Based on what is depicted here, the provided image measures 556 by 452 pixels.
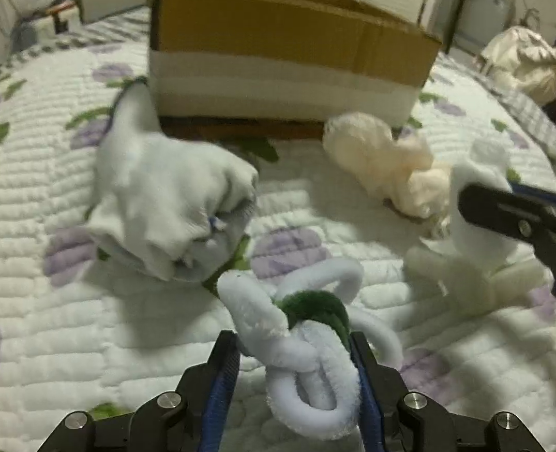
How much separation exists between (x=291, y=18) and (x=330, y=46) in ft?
0.111

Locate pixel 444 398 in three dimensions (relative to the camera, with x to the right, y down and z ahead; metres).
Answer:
(0.070, 0.070, 0.105)

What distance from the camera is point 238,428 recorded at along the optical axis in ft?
0.371

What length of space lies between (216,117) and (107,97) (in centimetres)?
13.5

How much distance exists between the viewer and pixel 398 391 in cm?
7.5

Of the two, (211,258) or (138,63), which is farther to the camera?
(138,63)

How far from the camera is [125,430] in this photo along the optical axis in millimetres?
63

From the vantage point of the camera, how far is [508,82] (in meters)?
1.085

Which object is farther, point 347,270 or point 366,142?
point 366,142

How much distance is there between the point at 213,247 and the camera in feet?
0.440

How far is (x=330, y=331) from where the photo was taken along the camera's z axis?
0.317 feet

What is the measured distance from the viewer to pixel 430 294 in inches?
6.48

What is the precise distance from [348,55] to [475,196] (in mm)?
137

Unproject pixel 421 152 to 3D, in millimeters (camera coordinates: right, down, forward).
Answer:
(87, -46, 178)

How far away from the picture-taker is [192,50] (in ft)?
0.571

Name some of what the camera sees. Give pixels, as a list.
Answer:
- dark green band [317,306]

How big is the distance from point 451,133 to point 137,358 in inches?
13.49

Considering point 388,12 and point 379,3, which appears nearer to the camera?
point 388,12
